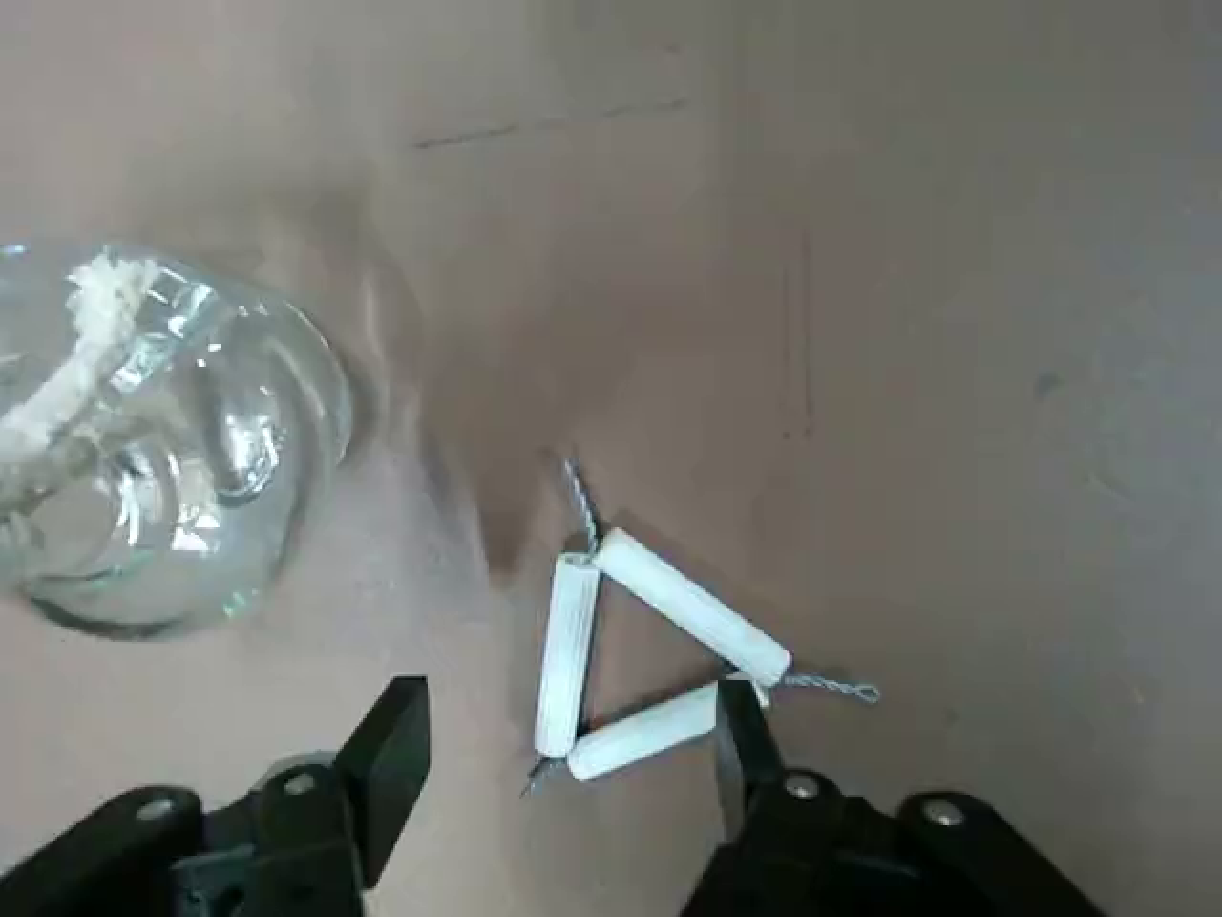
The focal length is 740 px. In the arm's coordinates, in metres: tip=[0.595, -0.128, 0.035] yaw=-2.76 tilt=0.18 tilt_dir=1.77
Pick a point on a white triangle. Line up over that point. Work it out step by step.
White triangle: at (690, 608)
Where the gripper would land: (588, 629)
Offset right in the image: about 0.026 m
Offset up in the image: about 0.006 m
Image right, in the arm's axes = (cos(yaw), sin(yaw)) = (cos(-2.76), sin(-2.76)) = (-0.928, -0.372)
Image up, in the arm's axes = (-sin(yaw), cos(yaw)) = (0.372, -0.928)
Move = offset right * image right + offset up * image up = 0.026 * (-0.928, -0.372) + 0.006 * (0.372, -0.928) = (-0.022, -0.015) m
New position = tip + move = (0.595, -0.128) + (-0.022, -0.015) = (0.573, -0.143) m
Distance to move = sqrt((-0.022)^2 + (-0.015)^2) = 0.027 m
Lined up before the move (within 0.02 m)? 0.027 >= 0.02, so no
